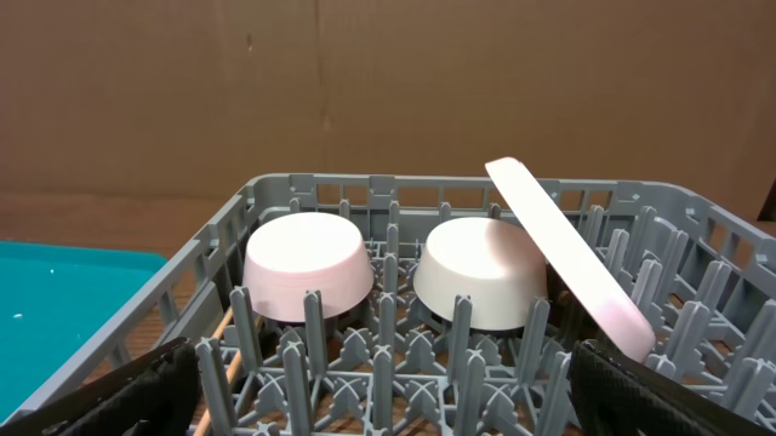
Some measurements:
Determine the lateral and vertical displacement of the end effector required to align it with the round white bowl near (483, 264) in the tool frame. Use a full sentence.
Aligning the claw with the round white bowl near (483, 264) in the gripper frame takes 7.6 cm to the right and 9.1 cm down.
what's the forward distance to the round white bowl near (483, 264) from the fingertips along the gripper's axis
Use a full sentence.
Along the gripper's pointing direction, the round white bowl near (483, 264) lies ahead of the fingertips by 19.3 cm.
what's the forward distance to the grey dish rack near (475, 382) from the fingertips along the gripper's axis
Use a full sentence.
Along the gripper's pointing direction, the grey dish rack near (475, 382) lies ahead of the fingertips by 9.9 cm.
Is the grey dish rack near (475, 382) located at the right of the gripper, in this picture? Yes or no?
yes
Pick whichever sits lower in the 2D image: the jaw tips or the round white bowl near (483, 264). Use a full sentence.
The jaw tips are lower in the 2D image.
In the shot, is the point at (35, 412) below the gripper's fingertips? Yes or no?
Yes.
